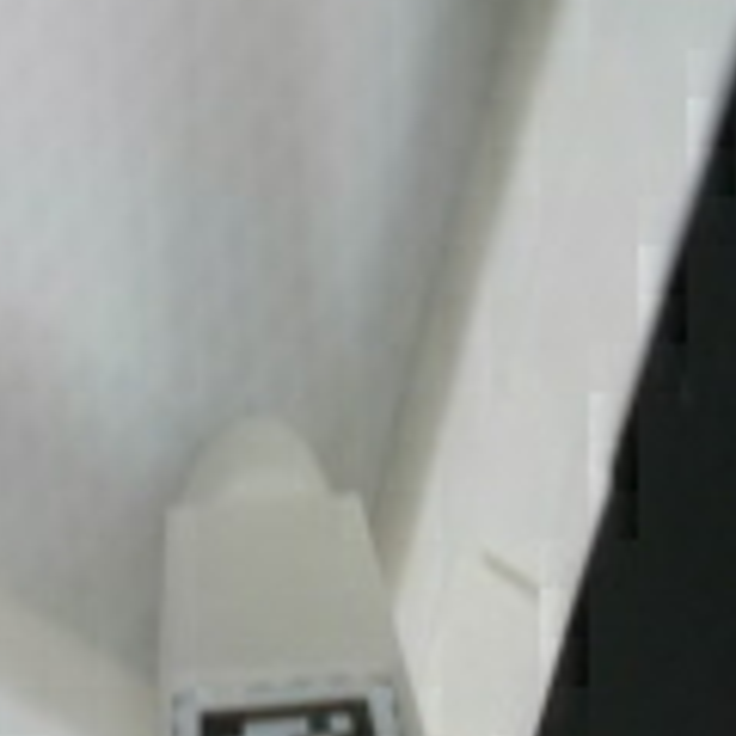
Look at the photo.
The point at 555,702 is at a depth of 0.196 m.
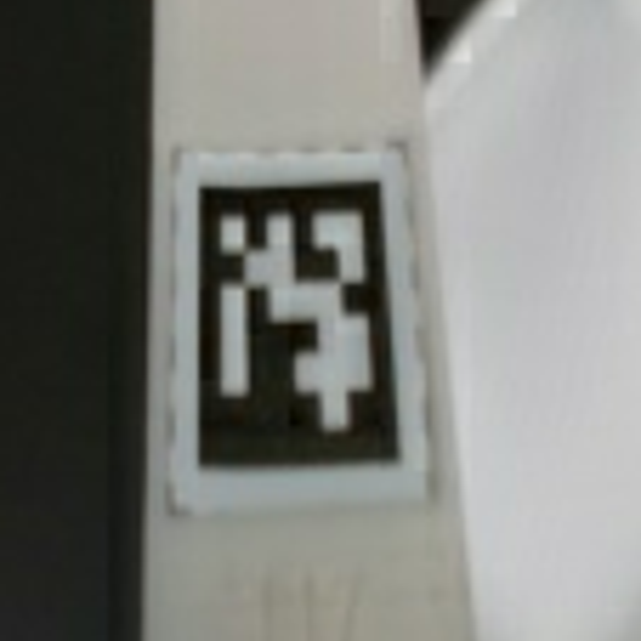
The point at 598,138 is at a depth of 0.323 m.
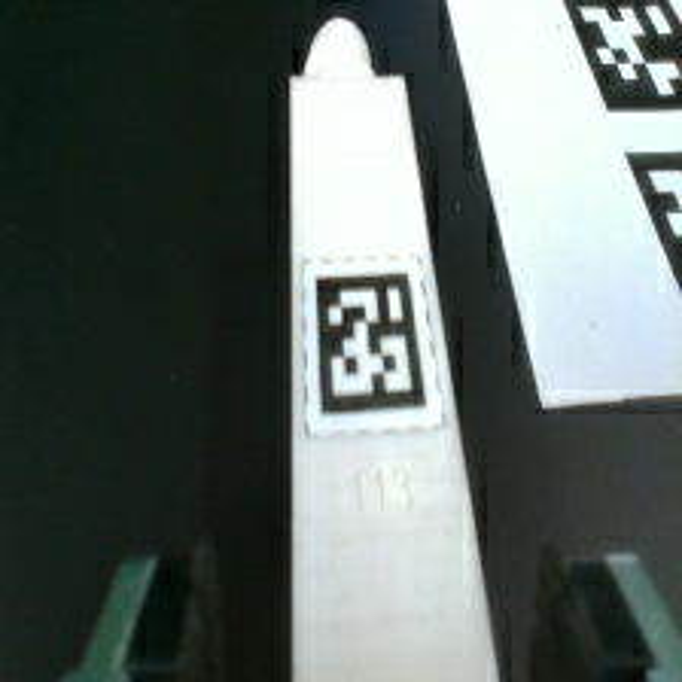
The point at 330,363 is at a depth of 0.093 m.
